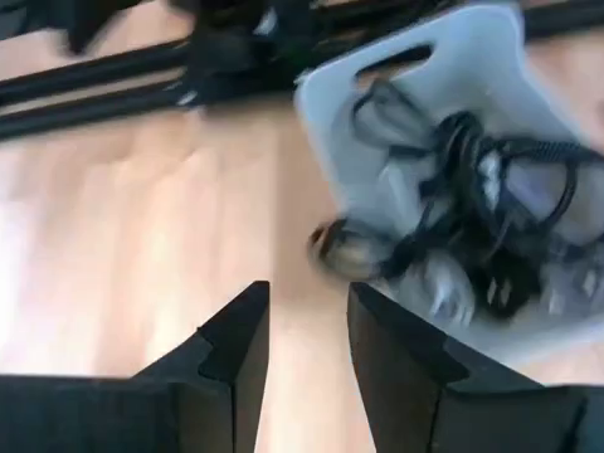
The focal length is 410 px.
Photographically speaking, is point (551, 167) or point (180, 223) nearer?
point (551, 167)

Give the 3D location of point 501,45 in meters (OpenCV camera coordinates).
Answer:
(0.121, -0.110, 0.258)

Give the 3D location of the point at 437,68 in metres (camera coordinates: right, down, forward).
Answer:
(0.091, -0.107, 0.285)

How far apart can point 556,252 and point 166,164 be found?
11.78 inches

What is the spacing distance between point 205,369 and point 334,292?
0.724ft

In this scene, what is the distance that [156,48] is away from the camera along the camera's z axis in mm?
402

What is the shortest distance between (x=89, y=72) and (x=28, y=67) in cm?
11.3

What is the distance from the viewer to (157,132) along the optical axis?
378mm

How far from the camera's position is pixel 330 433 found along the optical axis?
0.24m

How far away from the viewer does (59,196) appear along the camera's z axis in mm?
371

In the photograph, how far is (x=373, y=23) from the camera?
36.6 cm

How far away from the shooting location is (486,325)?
0.25 meters

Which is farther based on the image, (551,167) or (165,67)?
(165,67)

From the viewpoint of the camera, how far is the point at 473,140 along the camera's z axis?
254mm

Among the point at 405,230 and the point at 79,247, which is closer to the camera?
the point at 405,230

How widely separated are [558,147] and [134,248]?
0.30 m

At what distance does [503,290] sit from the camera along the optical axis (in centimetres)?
24.5
